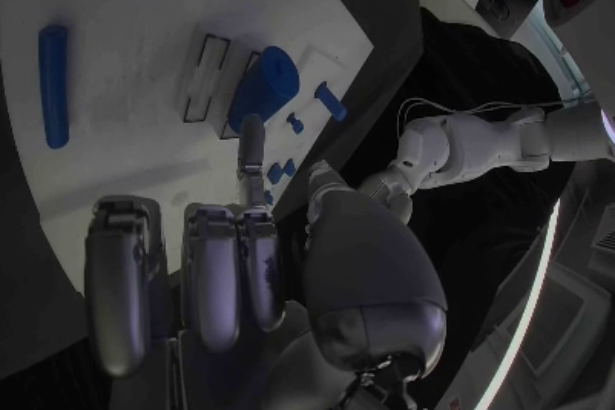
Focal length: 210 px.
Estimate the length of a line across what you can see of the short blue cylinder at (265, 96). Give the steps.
Real span ≈ 3.3 cm
Edge pixels: (242, 78), (280, 107)
Span in pixels = √((280 - 242)² + (107 - 78)²) = 48 px
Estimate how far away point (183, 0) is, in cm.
9.2
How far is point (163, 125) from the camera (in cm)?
13.7
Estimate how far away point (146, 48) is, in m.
0.095
